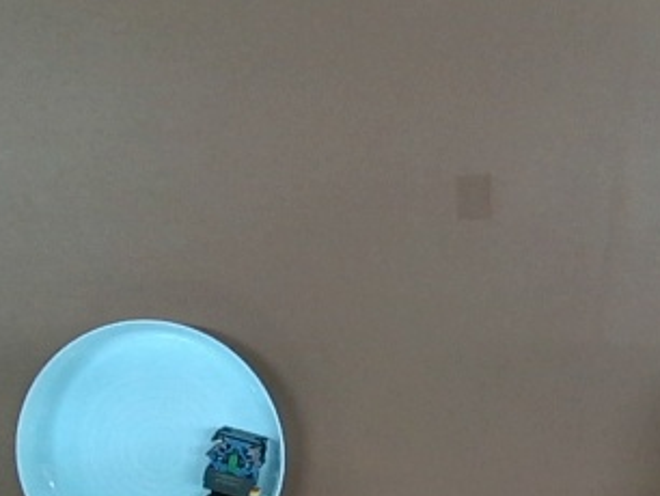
From the camera's point of view, is point x=410, y=430 more than 200 mm away? -> yep
Estimate the camera's range to point x=169, y=44. I need it in millimetres. Reply in plain English. -> Measured from the camera, point x=169, y=44 is 597 mm away.
From where this photo was taken, how far away is point x=501, y=141? I need it in millimetres. Reply in plain English. -> The z-distance from the camera to point x=501, y=141 is 566 mm.
Find the depth of point x=266, y=283. I need it in millimetres. Reply in plain English. -> The photo places point x=266, y=283 at a depth of 584 mm.
Compute the depth of point x=143, y=322 in camera coordinates. I need it in millimetres. Reply in plain English. -> Measured from the camera, point x=143, y=322 is 577 mm away.
